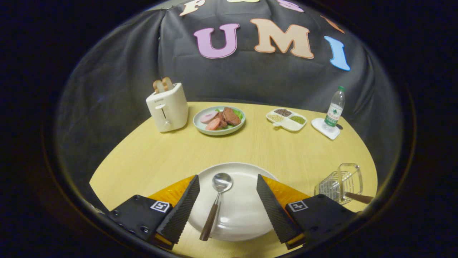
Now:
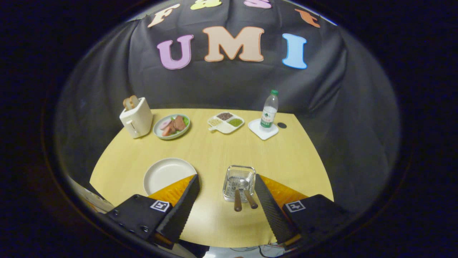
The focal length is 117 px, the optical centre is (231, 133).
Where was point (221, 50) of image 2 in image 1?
[272, 42]
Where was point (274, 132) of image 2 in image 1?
[337, 132]
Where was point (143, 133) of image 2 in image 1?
[177, 126]
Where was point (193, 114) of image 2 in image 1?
[243, 109]
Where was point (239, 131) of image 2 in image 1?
[304, 129]
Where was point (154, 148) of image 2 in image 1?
[193, 146]
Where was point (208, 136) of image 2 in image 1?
[272, 134]
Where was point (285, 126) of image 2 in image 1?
[341, 127]
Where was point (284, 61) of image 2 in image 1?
[331, 61]
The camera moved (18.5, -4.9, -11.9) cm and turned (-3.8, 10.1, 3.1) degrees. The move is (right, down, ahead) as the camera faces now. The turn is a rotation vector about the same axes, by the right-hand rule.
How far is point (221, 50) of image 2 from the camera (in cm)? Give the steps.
Match in image 1: (272, 42)
Lens distortion: too large to triangulate
Depth by eye ≈ 54.1 cm
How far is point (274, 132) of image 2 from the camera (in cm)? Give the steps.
Match in image 1: (337, 132)
Lens distortion: too large to triangulate
Depth by eye ≈ 56.4 cm
